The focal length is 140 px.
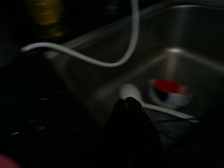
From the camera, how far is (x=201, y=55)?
511 mm

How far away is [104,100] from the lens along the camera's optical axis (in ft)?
1.428

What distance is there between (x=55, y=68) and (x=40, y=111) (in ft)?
0.392

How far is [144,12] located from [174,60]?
223 mm

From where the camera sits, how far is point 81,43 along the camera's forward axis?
36.3cm

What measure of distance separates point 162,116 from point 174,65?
9.42 inches

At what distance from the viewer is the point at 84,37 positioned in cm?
36.8

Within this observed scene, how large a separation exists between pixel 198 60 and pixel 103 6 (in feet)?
1.281

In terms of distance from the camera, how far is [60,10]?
33.9 centimetres

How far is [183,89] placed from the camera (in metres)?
0.423

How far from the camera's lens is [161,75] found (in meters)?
0.530

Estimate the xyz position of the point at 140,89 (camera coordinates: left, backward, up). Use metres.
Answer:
(-0.090, -0.471, -0.018)

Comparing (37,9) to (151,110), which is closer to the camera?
(37,9)

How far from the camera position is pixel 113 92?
459 millimetres

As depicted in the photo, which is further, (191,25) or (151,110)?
(191,25)

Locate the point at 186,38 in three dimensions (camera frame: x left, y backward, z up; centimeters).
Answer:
(-27.3, -52.3, 16.8)

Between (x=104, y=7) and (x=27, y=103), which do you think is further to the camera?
(x=104, y=7)
